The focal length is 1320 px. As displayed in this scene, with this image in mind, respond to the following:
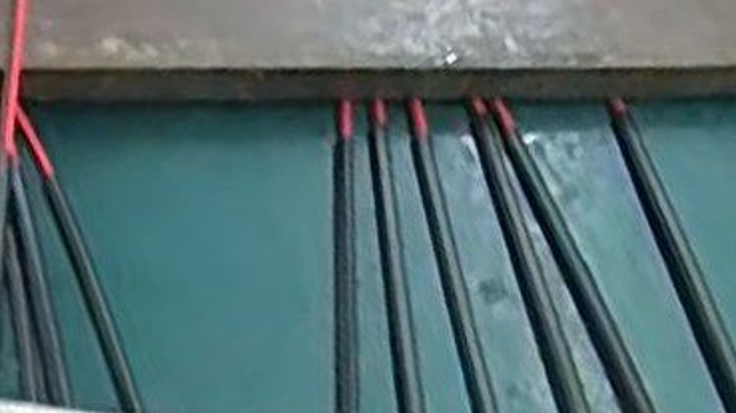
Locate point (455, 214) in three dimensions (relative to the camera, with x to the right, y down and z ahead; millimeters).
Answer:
(19, 2, 290)

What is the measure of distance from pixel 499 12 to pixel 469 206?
0.140ft

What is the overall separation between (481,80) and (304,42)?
0.04 meters

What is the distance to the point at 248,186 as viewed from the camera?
29.0cm

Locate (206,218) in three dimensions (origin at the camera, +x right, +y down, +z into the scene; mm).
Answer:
(-35, 3, 289)

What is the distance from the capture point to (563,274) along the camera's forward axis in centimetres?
28.8

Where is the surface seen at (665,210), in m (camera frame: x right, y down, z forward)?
(0.065, 0.001, 0.293)

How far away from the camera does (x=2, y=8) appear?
0.914 ft

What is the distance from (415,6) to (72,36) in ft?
0.24

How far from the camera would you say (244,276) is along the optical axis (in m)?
0.28

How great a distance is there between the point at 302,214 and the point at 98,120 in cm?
5.0

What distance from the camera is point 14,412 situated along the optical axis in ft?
0.84

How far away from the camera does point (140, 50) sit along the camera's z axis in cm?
27.8

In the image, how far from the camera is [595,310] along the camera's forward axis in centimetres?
28.5

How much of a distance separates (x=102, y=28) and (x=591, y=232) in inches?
4.49

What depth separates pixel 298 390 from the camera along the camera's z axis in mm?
272

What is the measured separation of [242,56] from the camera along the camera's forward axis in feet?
0.92

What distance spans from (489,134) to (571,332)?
47 mm
